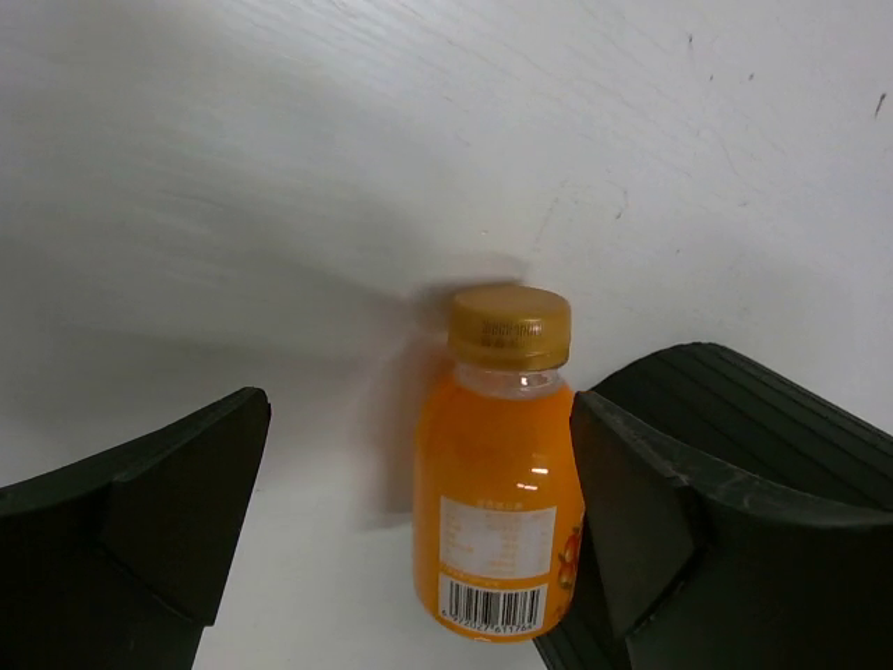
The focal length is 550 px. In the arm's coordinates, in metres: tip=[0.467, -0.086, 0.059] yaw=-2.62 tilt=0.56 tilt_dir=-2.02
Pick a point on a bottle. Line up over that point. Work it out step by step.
Bottle: at (497, 499)
Spot straight below the gripper: (361, 327)
Gap right in the image ≈ 0.020 m
Gap up in the image ≈ -0.037 m
Image right, in the arm's axes = (cos(yaw), sin(yaw)) = (cos(-2.62), sin(-2.62)) = (-0.867, -0.498)
Image up, in the arm's axes = (-sin(yaw), cos(yaw)) = (0.498, -0.867)
Move = gap right * image right + gap up * image up = 0.020 * (-0.867, -0.498) + (-0.037) * (0.498, -0.867) = (-0.036, 0.022) m
Goal = tip + move = (0.467, -0.086) + (-0.036, 0.022) = (0.431, -0.064) m
Distance to move = sqrt((-0.036)^2 + 0.022^2) = 0.042 m
Lined up before the move (within 0.02 m)? 0.042 >= 0.02, so no
